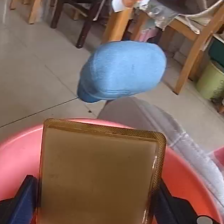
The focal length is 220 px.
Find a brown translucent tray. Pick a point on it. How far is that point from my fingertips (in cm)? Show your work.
Where the fingertips would meet: at (94, 181), depth ≈ 13.1 cm
Brown translucent tray: at (99, 184), depth ≈ 9.8 cm
Forward = object depth - fingertip depth = 9.8 - 13.1 = -3.3 cm
Right of the fingertips ≈ 0.2 cm
Down from the fingertips ≈ -0.7 cm
Straight-line distance = √(forward² + right² + down²) = √((-3.3)² + 0.2² + (-0.7)²) = 3.4 cm
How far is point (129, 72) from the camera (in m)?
0.45
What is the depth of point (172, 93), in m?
1.31
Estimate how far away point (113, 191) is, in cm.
9.7
